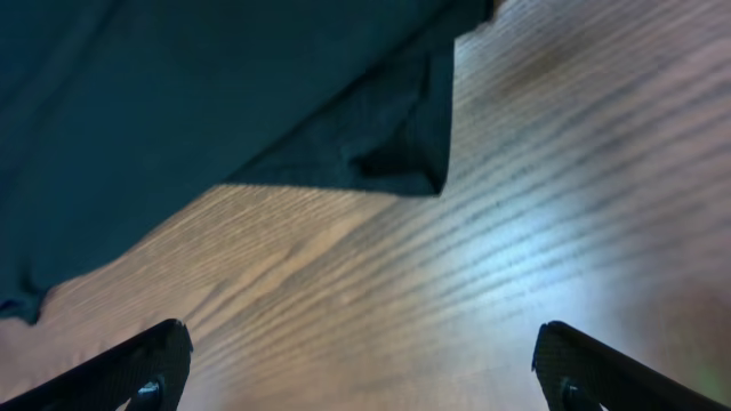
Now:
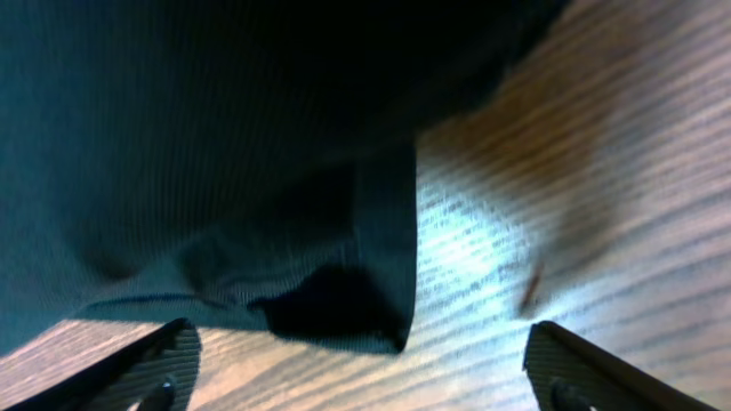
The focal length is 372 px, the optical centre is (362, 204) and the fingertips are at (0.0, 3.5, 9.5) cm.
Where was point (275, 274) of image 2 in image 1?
[371, 129]
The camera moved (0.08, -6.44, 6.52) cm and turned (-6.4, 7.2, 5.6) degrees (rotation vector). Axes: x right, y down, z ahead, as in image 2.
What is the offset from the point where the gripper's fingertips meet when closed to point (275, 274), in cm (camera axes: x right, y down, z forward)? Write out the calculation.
In image 1: (371, 129)
Lens distortion: small
Without the rotation = (371, 129) rotated by (6.4, -7.2, -5.6) degrees = (314, 86)
Parallax in y = 86 − 274 = -188 px
Pixels from centre = 86 − 204 = -118 px
Depth = (focal length × move down − pixels from centre × move ahead) / parallax = (372 × (-6.44) − (-118) × 6.52) / (-188) = (-2395.68 − (-769.36)) / (-188) = -1626.32 / (-188) = 8.7 cm
Right of the camera = (x − centre x) × depth / focal length = (275 − 362) × 8.7 / 372 = -2.0 cm
Down from the camera = (y − centre y) × depth / focal length = (274 − 204) × 8.7 / 372 = 1.6 cm
Offset = (right, down, depth) − fingertips = (-2.0, 1.6, 8.7) − (0.0, 3.5, 9.5) = (-2.0, -1.9, -0.8) cm
Would the fingertips close on that exact spot? no
